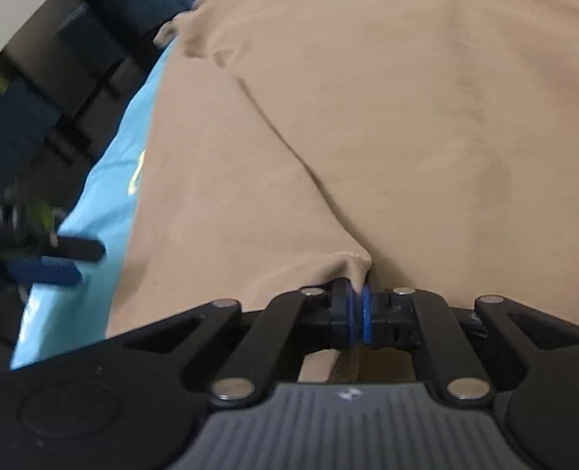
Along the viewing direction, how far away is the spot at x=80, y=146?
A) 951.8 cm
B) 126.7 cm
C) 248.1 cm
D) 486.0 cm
B
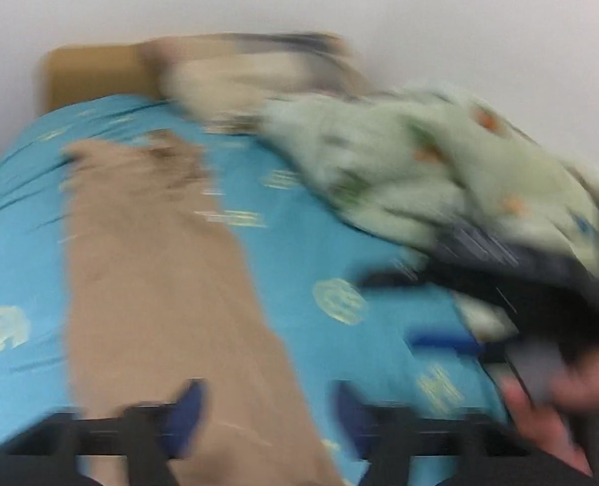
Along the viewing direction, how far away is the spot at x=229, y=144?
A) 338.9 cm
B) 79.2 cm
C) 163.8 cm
B
